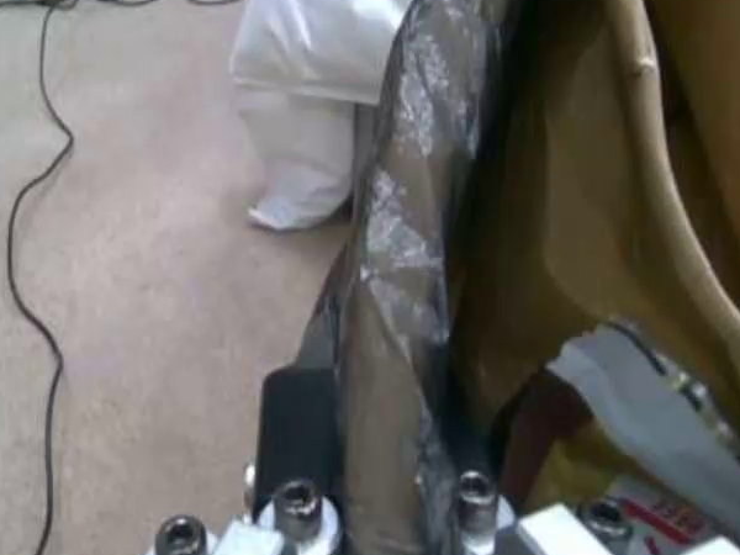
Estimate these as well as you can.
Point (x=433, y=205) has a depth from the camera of 13.4 centimetres.
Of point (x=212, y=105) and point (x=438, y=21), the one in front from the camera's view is point (x=438, y=21).
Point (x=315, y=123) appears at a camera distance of 88.0 centimetres.
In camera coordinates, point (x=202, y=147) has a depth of 113.4 centimetres.
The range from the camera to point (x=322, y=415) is 12.6 centimetres.
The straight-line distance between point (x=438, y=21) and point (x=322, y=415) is 7.7 centimetres.
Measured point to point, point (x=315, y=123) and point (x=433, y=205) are 76.7 centimetres apart.
